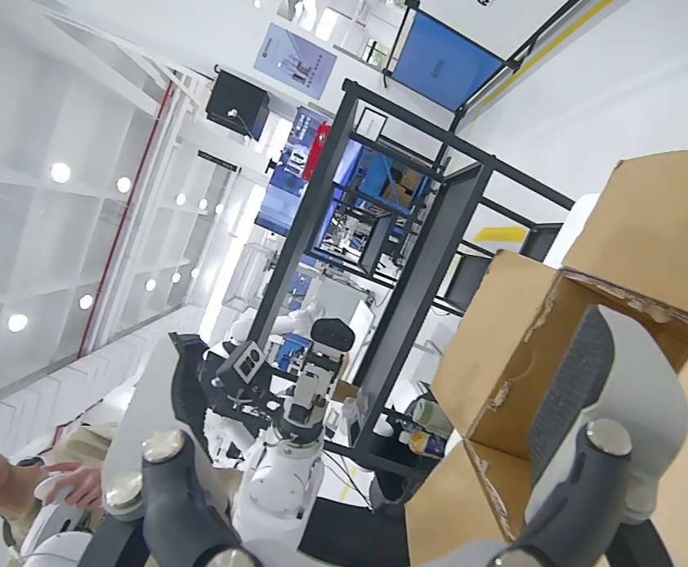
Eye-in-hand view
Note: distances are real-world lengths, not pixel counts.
[request] Calculate the distance from the spot at pixel (513, 482) to the spot at pixel (435, 242).
[reply] Close to 70.5 cm.
[request] For this image, determine the depth of the spot at pixel (369, 385).
[reply] Estimated at 108.0 cm.
[request] What's farther from the viewpoint: the spot at pixel (676, 85) or the spot at pixel (435, 242)?
[reply] Looks like the spot at pixel (676, 85).
